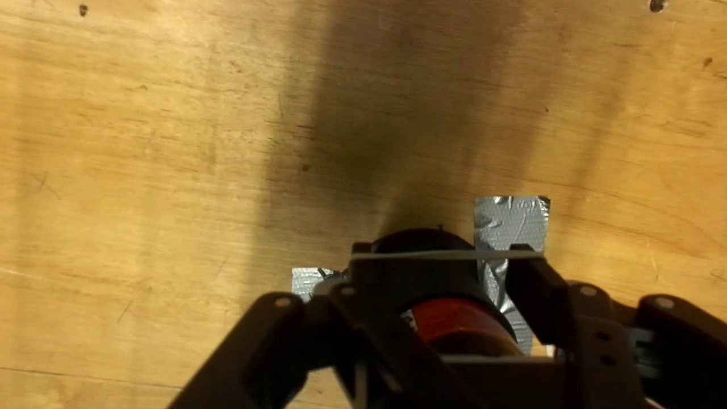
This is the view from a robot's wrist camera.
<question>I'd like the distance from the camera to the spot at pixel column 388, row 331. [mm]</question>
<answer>The estimated depth of the spot at pixel column 388, row 331 from the camera is 97 mm.</answer>
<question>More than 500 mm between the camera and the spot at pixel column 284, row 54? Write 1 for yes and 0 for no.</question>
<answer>0</answer>
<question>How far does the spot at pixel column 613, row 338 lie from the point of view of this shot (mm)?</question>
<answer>Along the camera's viewing axis, the spot at pixel column 613, row 338 is 94 mm out.</answer>
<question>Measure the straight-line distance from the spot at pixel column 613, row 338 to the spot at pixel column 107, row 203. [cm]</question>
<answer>The distance of the spot at pixel column 613, row 338 from the spot at pixel column 107, row 203 is about 26.2 cm.</answer>
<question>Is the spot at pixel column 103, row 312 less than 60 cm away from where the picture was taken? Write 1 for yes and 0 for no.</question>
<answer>1</answer>
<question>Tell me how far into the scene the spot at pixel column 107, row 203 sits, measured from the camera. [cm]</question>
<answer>The spot at pixel column 107, row 203 has a depth from the camera of 24.9 cm.</answer>
